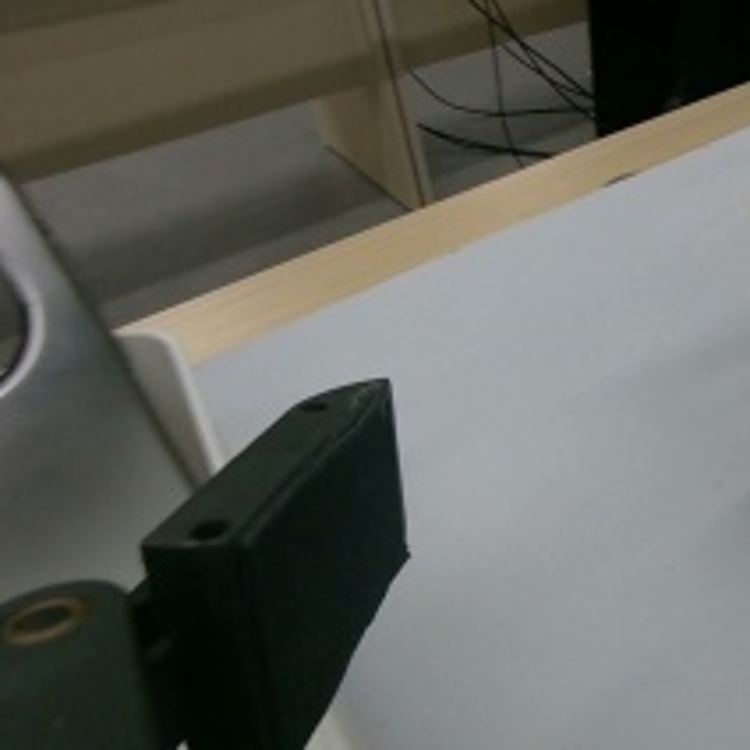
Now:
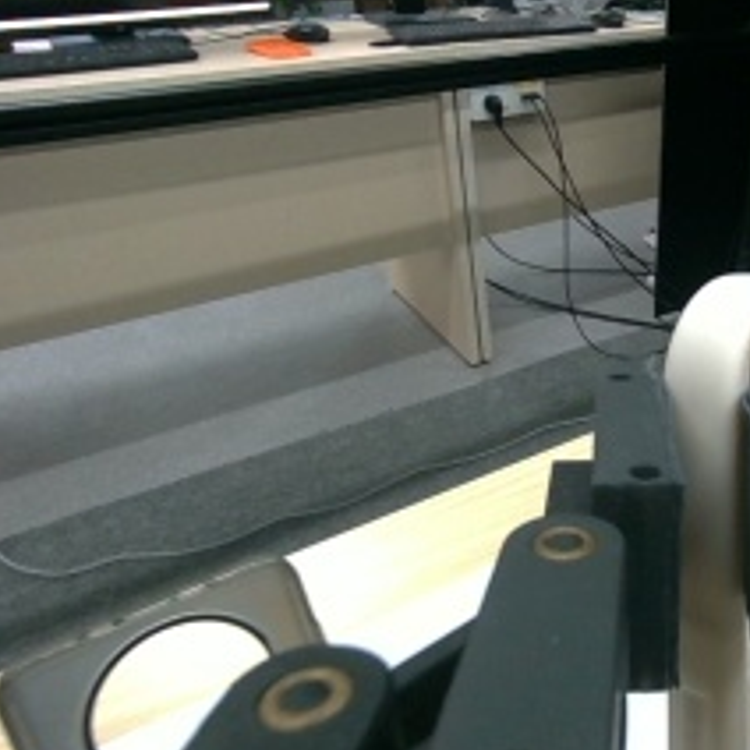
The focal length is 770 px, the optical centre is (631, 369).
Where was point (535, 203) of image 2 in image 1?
[460, 30]
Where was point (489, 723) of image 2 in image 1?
on the gripper
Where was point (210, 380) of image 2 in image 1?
[143, 250]
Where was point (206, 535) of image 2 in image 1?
hidden
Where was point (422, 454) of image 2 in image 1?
hidden
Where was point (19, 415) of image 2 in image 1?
out of view
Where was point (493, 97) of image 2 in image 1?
out of view
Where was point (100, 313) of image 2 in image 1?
out of view
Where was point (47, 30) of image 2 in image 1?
out of view
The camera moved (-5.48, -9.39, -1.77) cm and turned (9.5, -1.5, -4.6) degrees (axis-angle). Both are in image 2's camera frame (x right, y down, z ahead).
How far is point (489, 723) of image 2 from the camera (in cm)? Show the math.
Match in image 1: it moves with the camera, so can't triangulate
Estimated depth: about 5.0 cm
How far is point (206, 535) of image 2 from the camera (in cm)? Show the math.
Match in image 1: hidden, so can't triangulate
Estimated depth: about 141.1 cm
